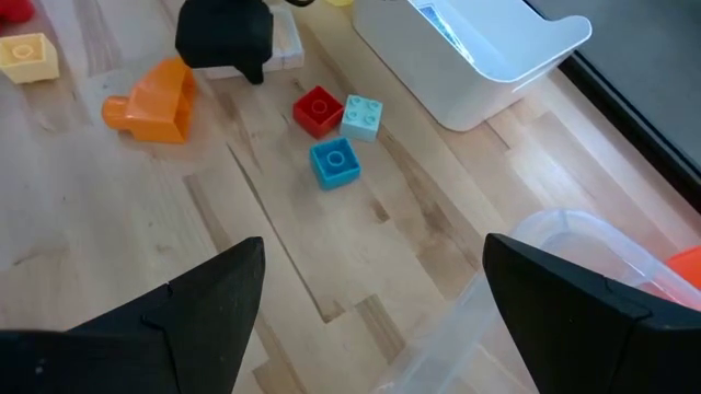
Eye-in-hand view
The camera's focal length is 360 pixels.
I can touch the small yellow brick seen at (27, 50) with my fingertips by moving twenty-seven centimetres left, six centimetres up and twenty-two centimetres forward.
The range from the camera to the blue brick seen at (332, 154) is twenty-nine centimetres.
